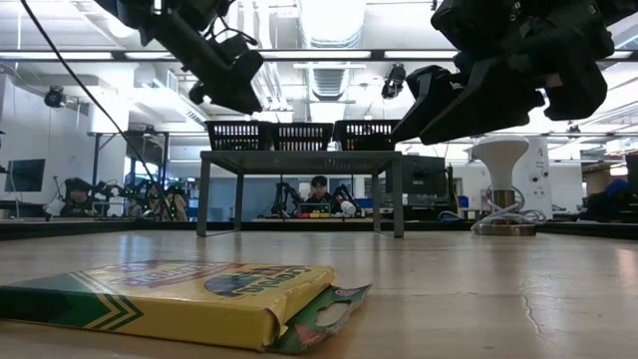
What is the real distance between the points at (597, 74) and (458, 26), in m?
0.12
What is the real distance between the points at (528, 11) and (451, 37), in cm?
12.0
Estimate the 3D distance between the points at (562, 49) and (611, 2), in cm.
17.2
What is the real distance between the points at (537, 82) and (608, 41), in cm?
13.7
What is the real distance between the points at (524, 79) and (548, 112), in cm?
3.1
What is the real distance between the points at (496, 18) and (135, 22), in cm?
49.7
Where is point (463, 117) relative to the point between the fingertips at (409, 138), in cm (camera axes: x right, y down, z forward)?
3.5, -1.3, -2.9
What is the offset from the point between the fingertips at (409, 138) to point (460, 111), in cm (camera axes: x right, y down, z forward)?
3.2, -1.7, -3.1
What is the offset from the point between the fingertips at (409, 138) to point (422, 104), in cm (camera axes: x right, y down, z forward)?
2.0, -3.6, 2.8
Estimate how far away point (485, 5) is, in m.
0.26
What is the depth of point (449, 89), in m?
0.32
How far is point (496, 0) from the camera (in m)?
0.25
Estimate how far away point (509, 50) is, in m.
0.27
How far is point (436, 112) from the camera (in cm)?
32.1
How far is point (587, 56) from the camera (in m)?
0.21
